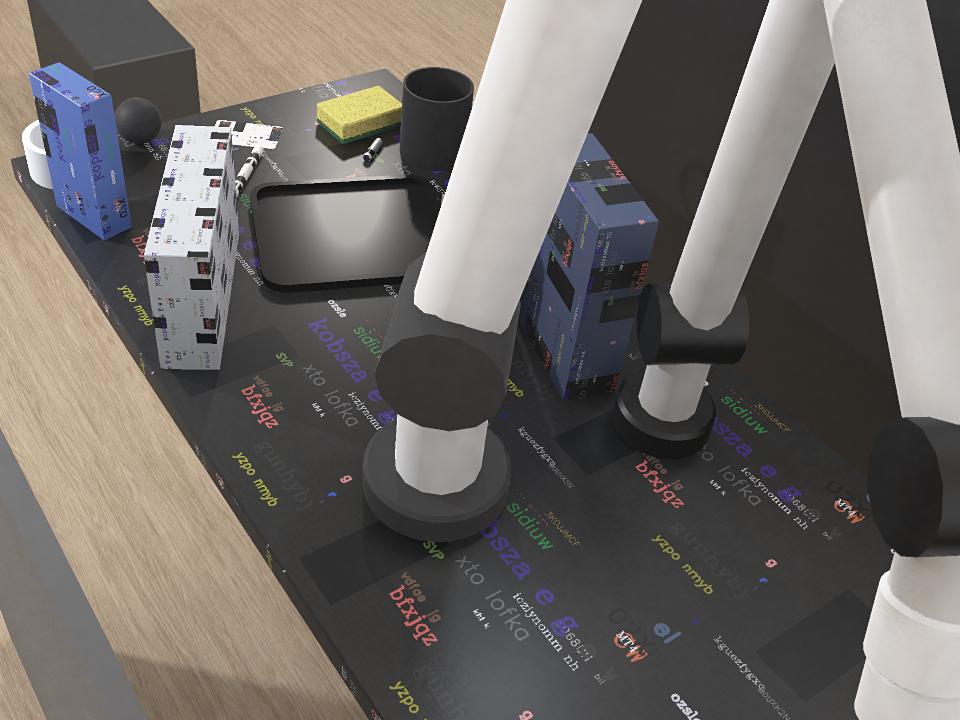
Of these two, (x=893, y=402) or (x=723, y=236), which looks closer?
(x=723, y=236)

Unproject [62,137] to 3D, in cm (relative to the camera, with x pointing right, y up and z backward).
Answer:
(-44.7, 23.8, -114.3)

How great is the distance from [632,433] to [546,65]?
1.539 feet

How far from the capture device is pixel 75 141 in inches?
44.42

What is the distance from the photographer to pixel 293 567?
2.974 ft

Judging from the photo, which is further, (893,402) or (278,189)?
(893,402)

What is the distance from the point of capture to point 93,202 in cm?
117.1

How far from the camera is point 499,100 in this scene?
26.73 inches

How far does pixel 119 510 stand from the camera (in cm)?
206.7

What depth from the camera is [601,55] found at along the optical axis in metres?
0.650

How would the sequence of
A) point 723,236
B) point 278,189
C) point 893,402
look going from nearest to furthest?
point 723,236
point 278,189
point 893,402

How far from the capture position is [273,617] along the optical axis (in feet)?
6.325

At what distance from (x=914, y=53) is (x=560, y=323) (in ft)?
1.618

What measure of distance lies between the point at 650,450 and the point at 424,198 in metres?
0.466

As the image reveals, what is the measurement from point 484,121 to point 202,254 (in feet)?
1.253

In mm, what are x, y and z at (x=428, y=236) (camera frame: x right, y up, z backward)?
(-61, 146, -1259)

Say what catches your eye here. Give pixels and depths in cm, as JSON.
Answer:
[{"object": "sponge", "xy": [359, 114], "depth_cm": 139.5}, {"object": "box", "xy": [193, 248], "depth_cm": 97.8}]

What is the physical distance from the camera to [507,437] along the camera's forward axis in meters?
1.040
